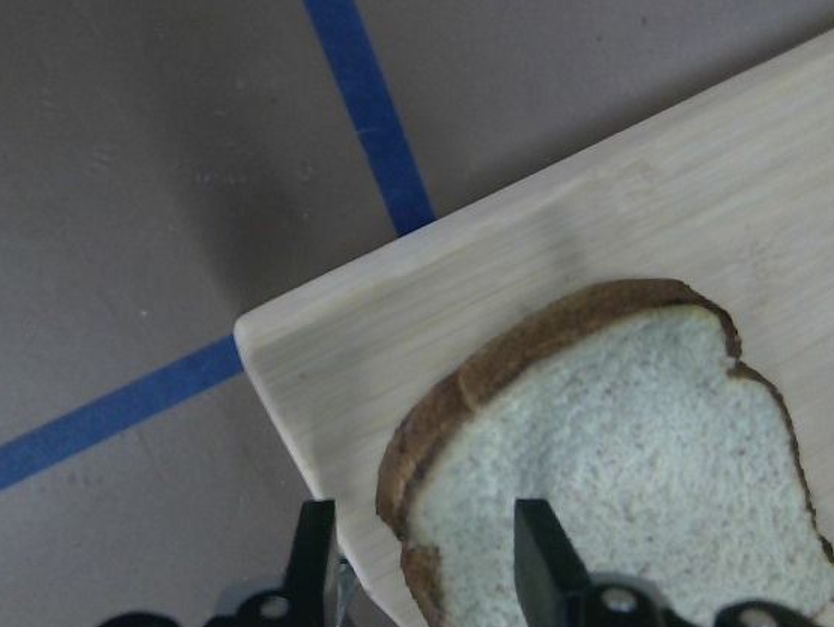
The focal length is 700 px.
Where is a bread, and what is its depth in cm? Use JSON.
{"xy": [616, 407], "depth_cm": 15.9}
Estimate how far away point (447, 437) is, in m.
0.151
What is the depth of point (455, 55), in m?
0.151
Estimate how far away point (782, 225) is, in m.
0.170
